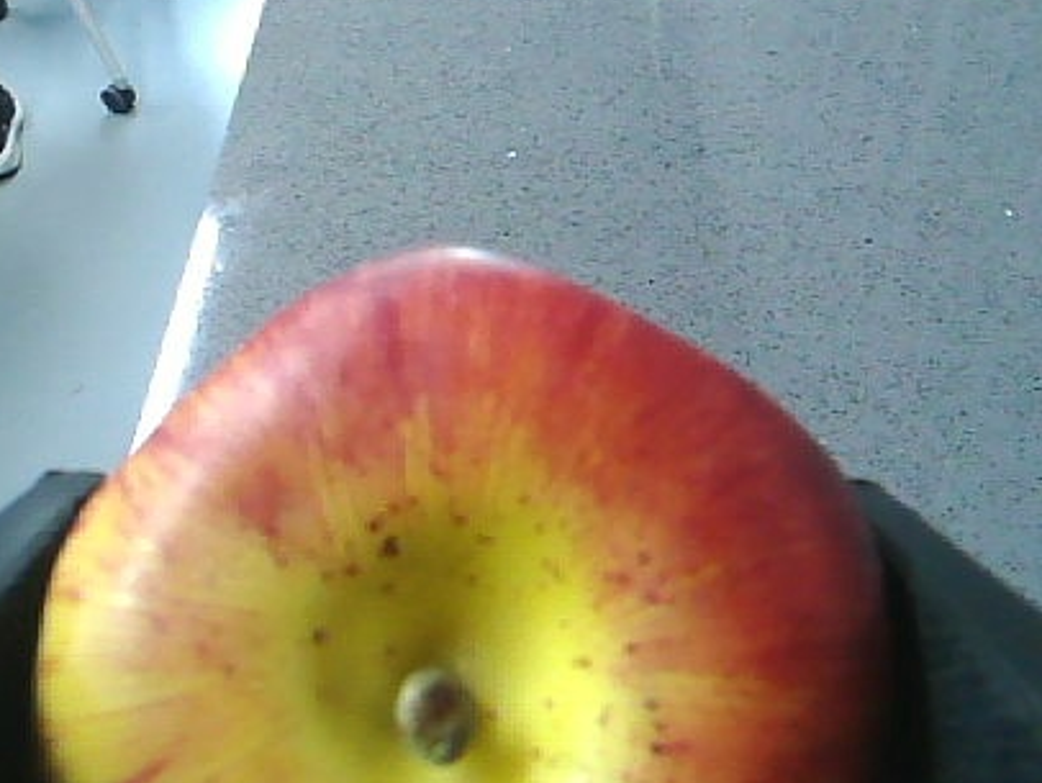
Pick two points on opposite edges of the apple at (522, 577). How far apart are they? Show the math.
Real span ≈ 6.3 cm
Endpoints: (52, 577), (881, 577)
Apparent span = 881 − 52 = 829 px
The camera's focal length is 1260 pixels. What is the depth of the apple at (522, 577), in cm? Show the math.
Depth = focal length × real span ÷ apparent span = 1260 × 6.3 ÷ 829 = 9.6 cm
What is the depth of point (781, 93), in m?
0.799
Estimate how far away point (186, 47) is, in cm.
260.7
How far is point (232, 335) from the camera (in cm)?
67.0
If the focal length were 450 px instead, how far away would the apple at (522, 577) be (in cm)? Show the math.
Depth = focal length × real span ÷ apparent span = 450 × 6.3 ÷ 829 = 3.4 cm
